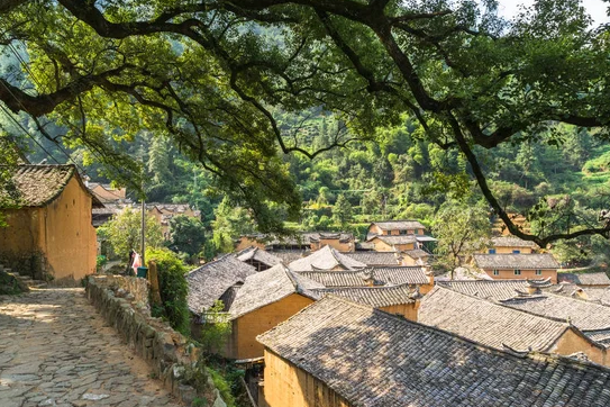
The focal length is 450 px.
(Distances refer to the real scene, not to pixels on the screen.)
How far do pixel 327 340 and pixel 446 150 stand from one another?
25.9 feet

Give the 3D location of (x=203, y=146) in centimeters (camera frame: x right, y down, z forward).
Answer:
(-232, -130, 1034)

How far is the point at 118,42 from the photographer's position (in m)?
10.1

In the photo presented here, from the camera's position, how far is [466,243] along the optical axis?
42.2 m

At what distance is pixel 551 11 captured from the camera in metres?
6.60

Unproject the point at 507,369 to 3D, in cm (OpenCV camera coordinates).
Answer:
(424, 348, 929)

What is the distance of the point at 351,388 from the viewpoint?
9.76 m

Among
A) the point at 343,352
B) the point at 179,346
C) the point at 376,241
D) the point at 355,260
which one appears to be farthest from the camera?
the point at 376,241

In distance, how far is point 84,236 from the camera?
674 inches

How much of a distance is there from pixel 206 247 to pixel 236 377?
30.2 metres

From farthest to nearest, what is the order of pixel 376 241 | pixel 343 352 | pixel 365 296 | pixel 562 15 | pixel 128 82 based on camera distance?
pixel 376 241 → pixel 365 296 → pixel 343 352 → pixel 128 82 → pixel 562 15

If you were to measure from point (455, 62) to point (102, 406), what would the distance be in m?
6.37

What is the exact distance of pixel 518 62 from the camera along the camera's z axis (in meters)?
5.55

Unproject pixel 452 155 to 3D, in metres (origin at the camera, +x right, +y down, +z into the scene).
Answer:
(12.93, -4.19, 39.18)

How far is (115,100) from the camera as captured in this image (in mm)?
11128

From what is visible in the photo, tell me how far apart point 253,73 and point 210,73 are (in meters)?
1.61

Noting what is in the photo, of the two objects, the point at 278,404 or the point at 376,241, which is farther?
the point at 376,241

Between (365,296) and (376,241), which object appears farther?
(376,241)

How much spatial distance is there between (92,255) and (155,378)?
1502cm

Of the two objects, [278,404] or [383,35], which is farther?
[278,404]

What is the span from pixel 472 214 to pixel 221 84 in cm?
3433

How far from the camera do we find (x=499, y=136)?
5.67m

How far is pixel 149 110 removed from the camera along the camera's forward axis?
11.0 m
